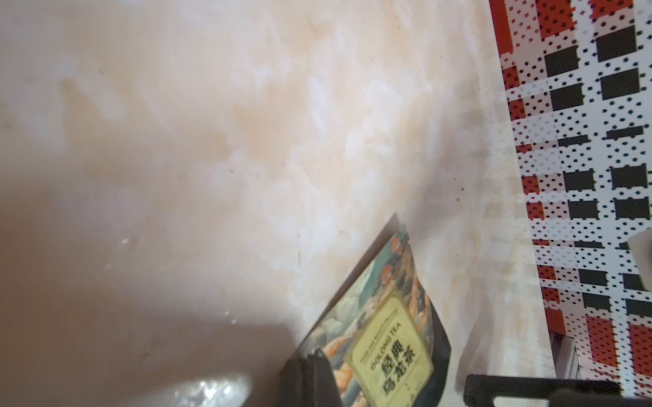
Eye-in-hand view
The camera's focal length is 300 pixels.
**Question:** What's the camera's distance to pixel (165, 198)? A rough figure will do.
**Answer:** About 7cm.

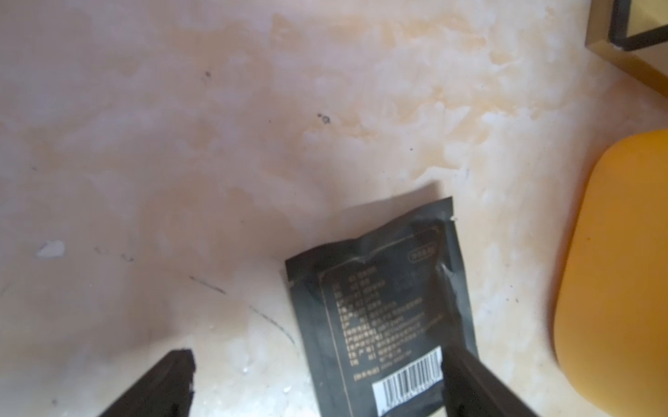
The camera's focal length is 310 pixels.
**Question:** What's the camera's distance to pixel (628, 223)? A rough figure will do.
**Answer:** About 15cm.

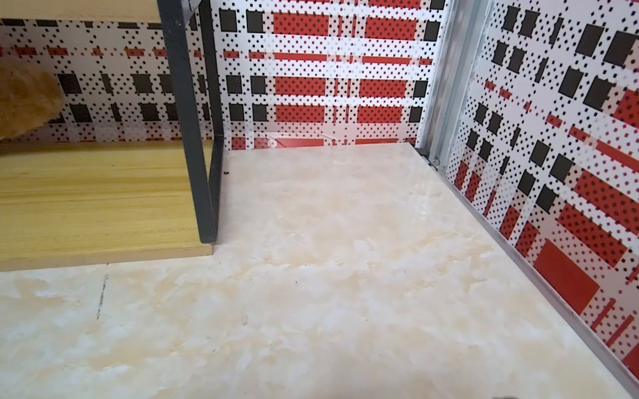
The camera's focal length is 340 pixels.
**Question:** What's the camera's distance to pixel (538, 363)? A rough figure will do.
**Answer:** About 23cm.

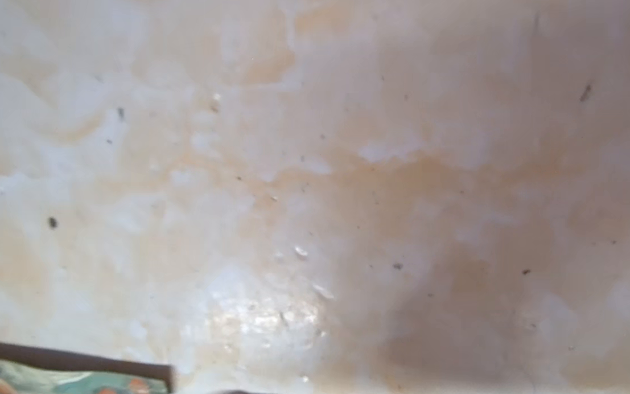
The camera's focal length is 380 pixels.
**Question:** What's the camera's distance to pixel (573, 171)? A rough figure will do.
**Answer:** About 9cm.

